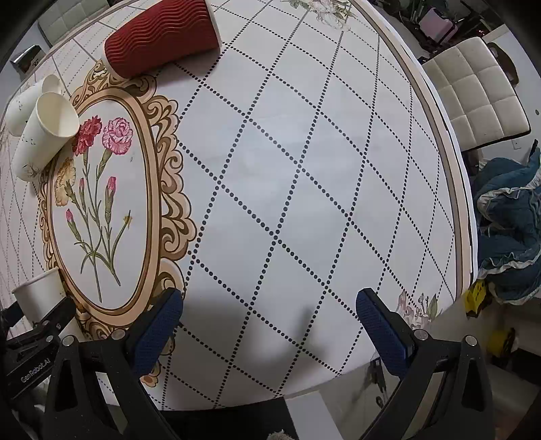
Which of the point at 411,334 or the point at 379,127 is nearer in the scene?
the point at 411,334

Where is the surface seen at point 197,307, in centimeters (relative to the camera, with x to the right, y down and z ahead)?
(-6.0, 6.5, 16.1)

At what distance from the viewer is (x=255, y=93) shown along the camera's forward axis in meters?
0.163

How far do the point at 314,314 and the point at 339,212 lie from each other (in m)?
0.093

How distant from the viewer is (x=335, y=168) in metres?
0.173

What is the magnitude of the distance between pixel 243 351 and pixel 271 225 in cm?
11.6

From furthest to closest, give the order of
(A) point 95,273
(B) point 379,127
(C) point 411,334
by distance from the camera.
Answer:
(B) point 379,127, (A) point 95,273, (C) point 411,334

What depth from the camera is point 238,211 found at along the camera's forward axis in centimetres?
16.4

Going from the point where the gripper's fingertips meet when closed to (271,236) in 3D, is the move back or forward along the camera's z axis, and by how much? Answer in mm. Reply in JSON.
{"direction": "forward", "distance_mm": 38}

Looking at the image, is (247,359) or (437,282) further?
(437,282)

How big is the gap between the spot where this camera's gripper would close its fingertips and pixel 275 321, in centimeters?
5.8

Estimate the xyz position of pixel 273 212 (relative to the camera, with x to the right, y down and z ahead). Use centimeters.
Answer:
(0.4, -1.4, 16.7)

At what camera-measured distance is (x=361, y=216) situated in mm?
176

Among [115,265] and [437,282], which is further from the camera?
[437,282]

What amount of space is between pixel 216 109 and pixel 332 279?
7.20 inches

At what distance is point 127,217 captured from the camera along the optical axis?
15.2cm

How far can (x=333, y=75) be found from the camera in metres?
0.172

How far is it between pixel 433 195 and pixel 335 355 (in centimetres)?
21.2

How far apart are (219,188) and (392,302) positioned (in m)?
0.203

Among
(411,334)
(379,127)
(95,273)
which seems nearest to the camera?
(411,334)

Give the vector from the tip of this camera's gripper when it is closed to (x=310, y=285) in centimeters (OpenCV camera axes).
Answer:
(3.5, 1.0, 4.3)

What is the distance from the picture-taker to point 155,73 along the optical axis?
0.491 ft

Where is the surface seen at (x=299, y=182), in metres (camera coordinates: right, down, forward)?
(0.025, -0.040, 0.169)

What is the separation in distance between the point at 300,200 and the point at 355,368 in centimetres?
19.3

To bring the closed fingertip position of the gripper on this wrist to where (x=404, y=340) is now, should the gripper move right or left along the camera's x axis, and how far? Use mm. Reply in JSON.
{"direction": "right", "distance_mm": 53}

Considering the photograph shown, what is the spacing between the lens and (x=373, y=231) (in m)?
0.178

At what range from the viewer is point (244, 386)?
0.166 m
